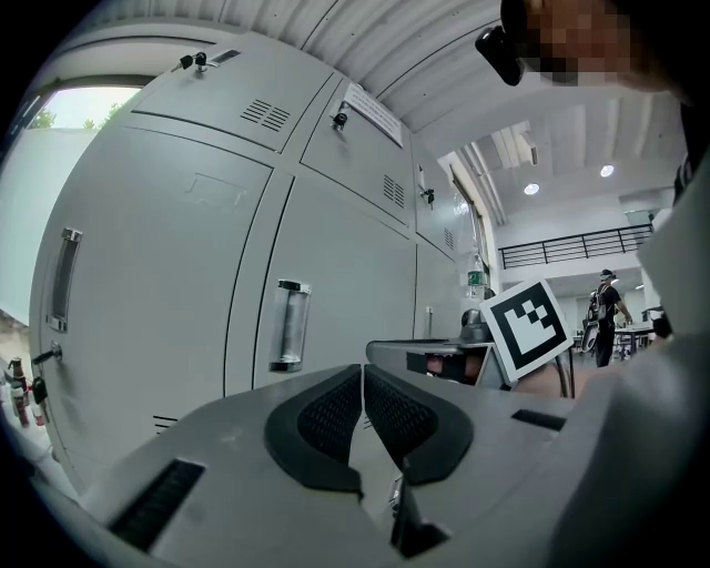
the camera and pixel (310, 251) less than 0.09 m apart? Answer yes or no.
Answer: no
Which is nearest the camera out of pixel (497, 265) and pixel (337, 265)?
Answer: pixel (337, 265)
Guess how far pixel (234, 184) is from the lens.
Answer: 0.155 m
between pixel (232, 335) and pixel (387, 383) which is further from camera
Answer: pixel (232, 335)
